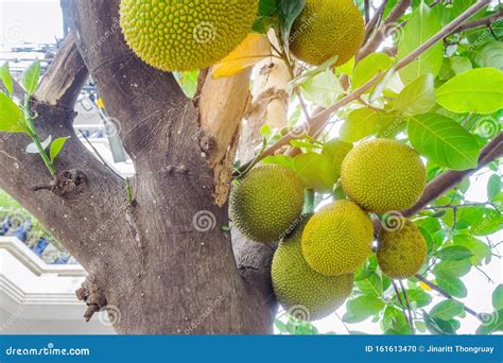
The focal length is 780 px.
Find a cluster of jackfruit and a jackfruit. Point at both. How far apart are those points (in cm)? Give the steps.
Cluster of jackfruit: pixel (334, 224), depth ~ 191.6 cm
Jackfruit: pixel (306, 282), depth ~ 202.2 cm
Gap in the image plane ~ 17.0 cm
Depth gap = 202.2 - 191.6 = 10.6 cm
Distance = sqrt(gap in the image plane**2 + depth gap**2) = sqrt(17.0**2 + 10.6**2) = 20.0 cm
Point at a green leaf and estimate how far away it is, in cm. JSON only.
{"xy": [415, 39], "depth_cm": 183.8}
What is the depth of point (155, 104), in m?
1.979
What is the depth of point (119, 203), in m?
1.913
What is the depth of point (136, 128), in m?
1.964
